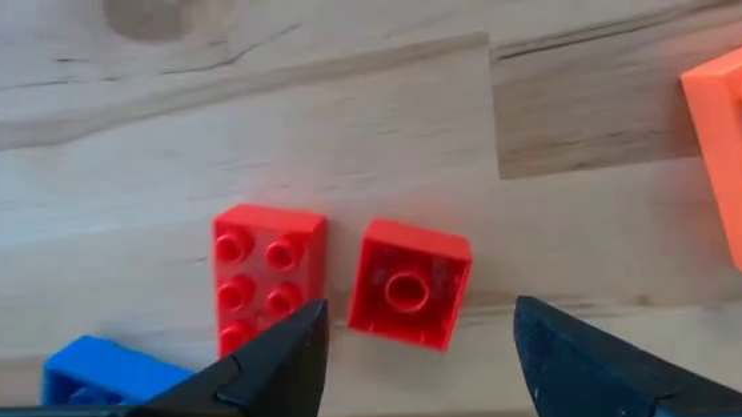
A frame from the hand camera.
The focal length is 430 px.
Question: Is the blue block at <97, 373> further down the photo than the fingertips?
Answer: Yes.

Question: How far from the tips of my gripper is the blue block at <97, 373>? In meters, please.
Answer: 0.130 m.

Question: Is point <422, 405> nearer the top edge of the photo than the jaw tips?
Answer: No.

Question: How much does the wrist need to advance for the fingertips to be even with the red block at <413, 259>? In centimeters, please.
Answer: 2.6 cm.

